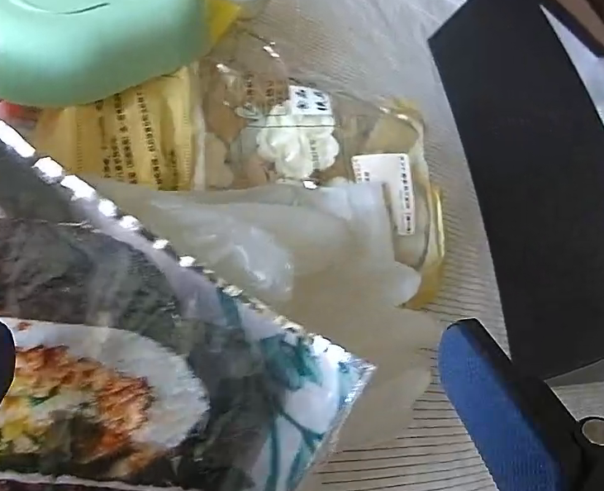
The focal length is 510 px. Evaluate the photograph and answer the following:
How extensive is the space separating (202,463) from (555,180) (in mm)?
298

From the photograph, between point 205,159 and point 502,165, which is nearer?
point 205,159

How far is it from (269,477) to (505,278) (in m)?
0.272

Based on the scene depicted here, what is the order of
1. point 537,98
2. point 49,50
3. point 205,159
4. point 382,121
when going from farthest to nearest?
1. point 537,98
2. point 382,121
3. point 205,159
4. point 49,50

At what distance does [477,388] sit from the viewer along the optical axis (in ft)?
0.325

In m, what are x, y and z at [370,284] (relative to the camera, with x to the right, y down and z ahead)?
(0.029, 0.017, 0.214)

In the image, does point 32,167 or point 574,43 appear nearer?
point 32,167

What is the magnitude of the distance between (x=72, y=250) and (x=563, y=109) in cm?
32.9

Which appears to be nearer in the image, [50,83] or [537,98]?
[50,83]

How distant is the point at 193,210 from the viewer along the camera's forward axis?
0.145m

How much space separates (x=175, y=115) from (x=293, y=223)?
7.1 cm

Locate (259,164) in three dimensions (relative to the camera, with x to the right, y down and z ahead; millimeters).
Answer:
(-19, -37, 231)

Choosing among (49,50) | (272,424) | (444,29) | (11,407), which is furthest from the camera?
(444,29)

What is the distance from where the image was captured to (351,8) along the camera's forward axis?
40.0 cm

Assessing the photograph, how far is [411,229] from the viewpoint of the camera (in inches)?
9.53

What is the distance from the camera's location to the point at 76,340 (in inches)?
4.70

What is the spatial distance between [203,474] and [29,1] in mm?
177

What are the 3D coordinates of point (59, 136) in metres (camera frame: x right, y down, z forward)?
(-0.089, -0.039, 0.171)

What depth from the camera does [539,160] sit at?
33.5cm

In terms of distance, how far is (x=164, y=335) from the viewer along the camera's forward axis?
0.127 meters

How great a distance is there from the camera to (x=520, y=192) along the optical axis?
0.348 m

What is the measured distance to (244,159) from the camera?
22.9cm

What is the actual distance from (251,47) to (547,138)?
22.1 cm
